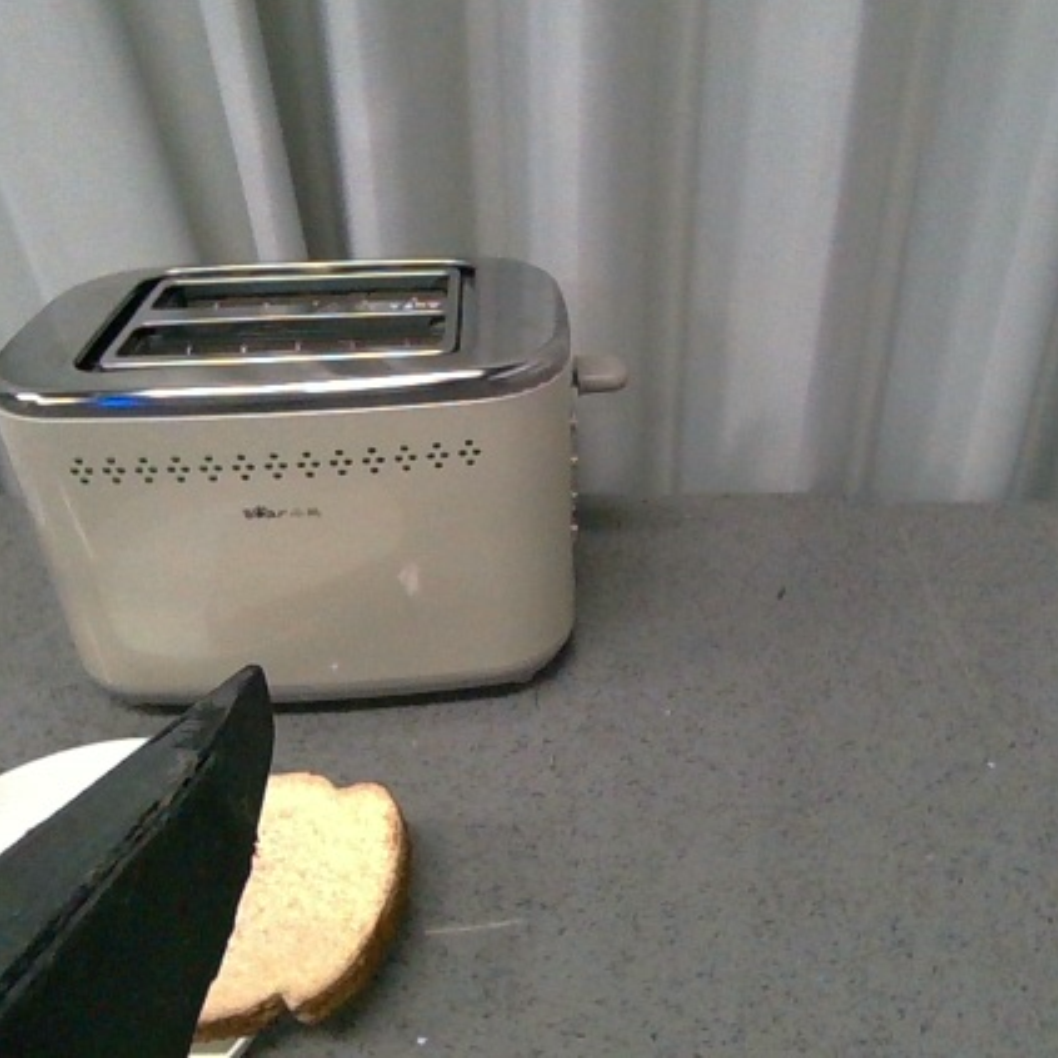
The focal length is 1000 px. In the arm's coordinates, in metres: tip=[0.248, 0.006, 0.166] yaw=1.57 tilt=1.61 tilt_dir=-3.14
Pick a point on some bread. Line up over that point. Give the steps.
Bread: at (323, 894)
Spot straight below the gripper: below the picture
Error right in the picture: about -0.110 m
Error up in the picture: about 0.170 m
Picture right, in the arm's axes = (cos(yaw), sin(yaw)) = (cos(1.57), sin(1.57)) = (0.001, 1.000)
Picture up, in the arm's axes = (-sin(yaw), cos(yaw)) = (-1.000, 0.001)
Move = error right * picture right + error up * picture up = -0.110 * (0.001, 1.000) + 0.170 * (-1.000, 0.001) = (-0.170, -0.110) m
Target = tip + move = (0.248, 0.006) + (-0.170, -0.110) = (0.078, -0.104) m
Length of the move = sqrt((-0.170)^2 + (-0.110)^2) = 0.202 m
Lined up before moving (within 0.02 m)? 0.202 >= 0.02, so no
